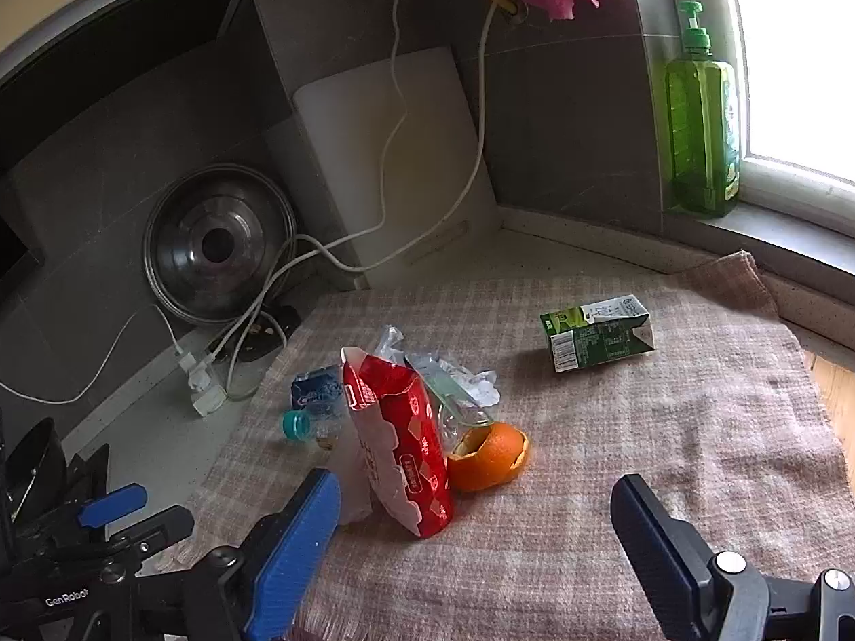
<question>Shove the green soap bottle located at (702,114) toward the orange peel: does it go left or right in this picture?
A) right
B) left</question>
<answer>B</answer>
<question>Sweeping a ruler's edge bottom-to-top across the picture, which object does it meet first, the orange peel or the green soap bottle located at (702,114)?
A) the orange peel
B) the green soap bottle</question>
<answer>A</answer>
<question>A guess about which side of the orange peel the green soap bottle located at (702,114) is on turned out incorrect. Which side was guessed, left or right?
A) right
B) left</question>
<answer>B</answer>
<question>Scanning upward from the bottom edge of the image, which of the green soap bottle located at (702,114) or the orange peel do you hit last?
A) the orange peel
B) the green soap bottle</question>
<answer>B</answer>
